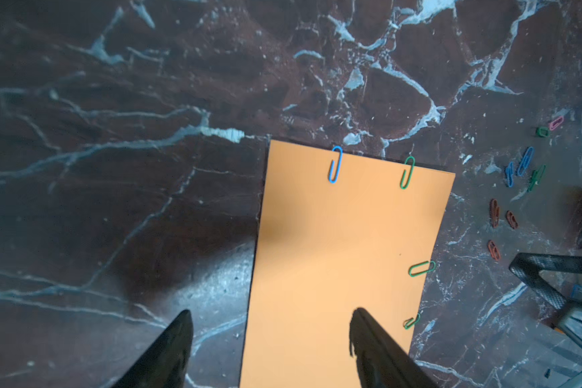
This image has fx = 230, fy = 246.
If you read the photo like a line of English text, does the green paperclip near (404,187) come before or after the middle? after
If pixels are streamed from the bottom row upward, does the blue paperclip near (524,164) arrive after the orange document? yes
If the gripper and the orange document were listed in the camera's left-to-right order, would the orange document come last? yes
A list of the two items meant to run from left to right was accidentally written right to left. Which item heads that mistaken list, the green paperclip near (404,187) or the blue paperclip near (524,164)? the blue paperclip
In a photo editor, should I drag the blue paperclip near (524,164) right or left to bring it horizontally closer to the orange document? left
If this image were a map with north pointing up, which of the blue paperclip near (524,164) or the orange document would lie further north? the blue paperclip
